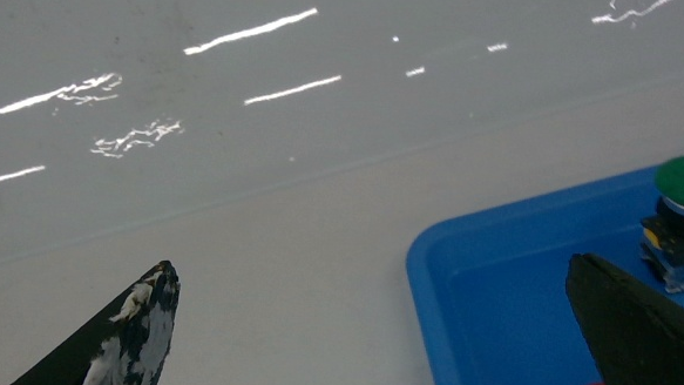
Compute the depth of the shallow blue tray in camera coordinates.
Depth: 27.1 centimeters.
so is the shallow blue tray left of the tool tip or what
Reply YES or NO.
NO
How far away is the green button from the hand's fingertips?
Looks like 22.0 centimeters.
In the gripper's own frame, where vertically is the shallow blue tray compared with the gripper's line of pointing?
Move 16.2 centimeters down.
